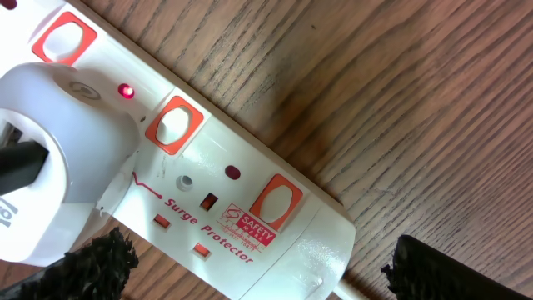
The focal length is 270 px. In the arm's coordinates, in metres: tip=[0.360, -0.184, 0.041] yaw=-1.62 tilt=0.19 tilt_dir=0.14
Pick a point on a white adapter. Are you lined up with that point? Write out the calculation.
White adapter: at (50, 183)
Where the gripper would land: (266, 215)
Offset right in the image ≈ -0.065 m
Offset up in the image ≈ 0.027 m
Image right, in the arm's axes = (cos(yaw), sin(yaw)) = (cos(-1.62), sin(-1.62)) = (-0.049, -0.999)
Image up, in the arm's axes = (-sin(yaw), cos(yaw)) = (0.999, -0.049)
Move = offset right · image right + offset up · image up = -0.065 · (-0.049, -0.999) + 0.027 · (0.999, -0.049) = (0.030, 0.064) m
Target = tip + move = (0.360, -0.184) + (0.030, 0.064) = (0.390, -0.120) m
Length of the move = √(0.030² + 0.064²) = 0.071 m
Lined up (within 0.02 m)? 0.071 ≥ 0.02, so no
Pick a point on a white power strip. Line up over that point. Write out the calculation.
White power strip: at (275, 225)
Where the gripper would land: (266, 215)
Offset right in the image ≈ 0.003 m
Offset up in the image ≈ -0.005 m
Image right, in the arm's axes = (cos(yaw), sin(yaw)) = (cos(-1.62), sin(-1.62)) = (-0.049, -0.999)
Image up, in the arm's axes = (-sin(yaw), cos(yaw)) = (0.999, -0.049)
Move = offset right · image right + offset up · image up = 0.003 · (-0.049, -0.999) + (-0.005) · (0.999, -0.049) = (-0.005, -0.003) m
Target = tip + move = (0.360, -0.184) + (-0.005, -0.003) = (0.355, -0.187) m
Length of the move = √((-0.005)² + (-0.003)²) = 0.006 m
Already lined up (within 0.02 m)? 0.006 < 0.02, so yes
